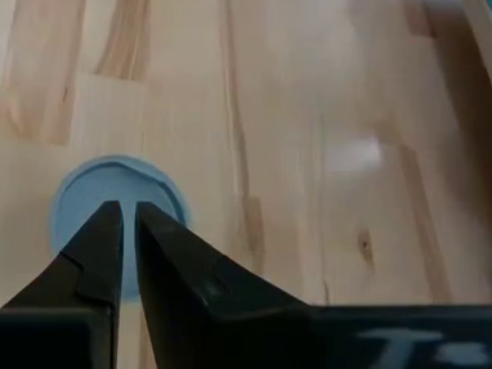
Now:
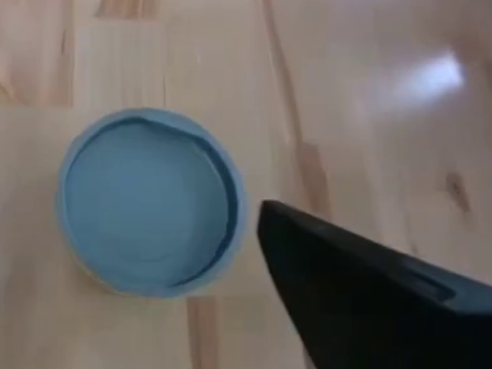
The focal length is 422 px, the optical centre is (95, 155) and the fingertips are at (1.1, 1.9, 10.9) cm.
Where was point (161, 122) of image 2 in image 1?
[135, 168]
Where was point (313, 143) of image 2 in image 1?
[256, 197]
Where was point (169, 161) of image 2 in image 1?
[138, 199]
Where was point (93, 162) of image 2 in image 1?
[80, 193]
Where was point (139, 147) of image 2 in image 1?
[117, 185]
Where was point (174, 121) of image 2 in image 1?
[145, 168]
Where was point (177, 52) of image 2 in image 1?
[156, 110]
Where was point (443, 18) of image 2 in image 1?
[372, 106]
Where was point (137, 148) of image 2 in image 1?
[115, 186]
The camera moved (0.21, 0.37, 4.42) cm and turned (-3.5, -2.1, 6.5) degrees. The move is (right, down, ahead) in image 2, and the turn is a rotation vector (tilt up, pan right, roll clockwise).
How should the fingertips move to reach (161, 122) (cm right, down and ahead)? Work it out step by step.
In image 1: (135, 168)
Lens distortion: small
Without the rotation = (135, 168) rotated by (3.5, 2.1, -6.5) degrees = (150, 137)
Shift in y = 137 - 122 = 15 px
Pixels from centre = 137 - 155 = -18 px
Depth = (focal length × move down - pixels from centre × move ahead) / shift = (422 × 0.37 - (-18) × 4.42) / 15 = (156.14 - (-79.56)) / 15 = 235.7 / 15 = 15.7 cm
Right of the camera = (x - centre x) × depth / focal length = (161 - 95) × 15.7 / 422 = 2.5 cm
Down from the camera = (y - centre y) × depth / focal length = (122 - 155) × 15.7 / 422 = -1.2 cm
From the fingertips = (right, down, depth) - fingertips = (2.5, -1.2, 15.7) - (1.1, 1.9, 10.9) = (1.4, -3.1, 4.8) cm
Between the fingers? no
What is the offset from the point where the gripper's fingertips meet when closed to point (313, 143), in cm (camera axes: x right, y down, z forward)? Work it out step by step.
In image 1: (256, 197)
Lens distortion: small
Without the rotation = (256, 197) rotated by (3.5, 2.1, -6.5) degrees = (276, 152)
Shift in x = 276 - 313 = -37 px
Pixels from centre = 276 - 95 = 181 px
Depth = (focal length × move right - pixels from centre × move ahead) / shift = (422 × 0.21 - 181 × 4.42) / (-37) = (88.62 - 800.02) / (-37) = -711.4 / (-37) = 19.2 cm
Right of the camera = (x - centre x) × depth / focal length = (313 - 95) × 19.2 / 422 = 9.9 cm
Down from the camera = (y - centre y) × depth / focal length = (143 - 155) × 19.2 / 422 = -0.5 cm
From the fingertips = (right, down, depth) - fingertips = (9.9, -0.5, 19.2) - (1.1, 1.9, 10.9) = (8.8, -2.4, 8.3) cm
Between the fingers? no
